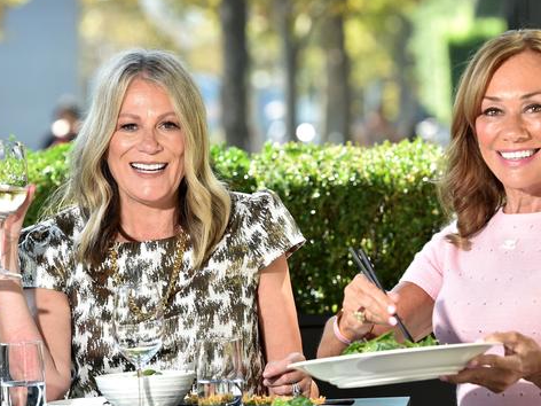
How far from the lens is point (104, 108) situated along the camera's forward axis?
7358 millimetres

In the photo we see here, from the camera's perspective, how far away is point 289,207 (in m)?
9.89

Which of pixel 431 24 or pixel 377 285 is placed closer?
pixel 377 285

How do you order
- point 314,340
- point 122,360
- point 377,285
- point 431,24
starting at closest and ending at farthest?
point 377,285
point 122,360
point 314,340
point 431,24

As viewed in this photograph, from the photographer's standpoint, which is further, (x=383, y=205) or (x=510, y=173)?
(x=383, y=205)

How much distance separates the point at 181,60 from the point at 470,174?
139cm

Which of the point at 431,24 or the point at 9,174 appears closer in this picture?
the point at 9,174

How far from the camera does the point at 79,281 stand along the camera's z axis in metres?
7.29

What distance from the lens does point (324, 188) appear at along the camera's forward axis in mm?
9903

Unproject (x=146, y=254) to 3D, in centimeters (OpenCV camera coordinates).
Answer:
(-41, 17, 738)

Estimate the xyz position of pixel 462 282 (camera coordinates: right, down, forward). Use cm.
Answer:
(56, 23, 652)

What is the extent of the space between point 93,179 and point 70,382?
2.29 feet

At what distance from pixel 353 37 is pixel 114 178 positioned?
65715 millimetres

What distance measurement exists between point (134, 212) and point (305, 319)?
2.21 m

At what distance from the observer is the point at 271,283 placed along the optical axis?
756 centimetres

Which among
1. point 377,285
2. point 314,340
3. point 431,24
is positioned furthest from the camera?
point 431,24

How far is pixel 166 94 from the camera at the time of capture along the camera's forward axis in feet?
24.2

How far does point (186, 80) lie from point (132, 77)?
0.64 feet

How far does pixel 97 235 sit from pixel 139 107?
1.45 ft

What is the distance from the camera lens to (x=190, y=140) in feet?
24.2

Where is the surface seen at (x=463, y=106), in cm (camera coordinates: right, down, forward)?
(58, -29, 666)

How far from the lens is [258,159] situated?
33.8 ft

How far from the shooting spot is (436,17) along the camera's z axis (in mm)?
79545
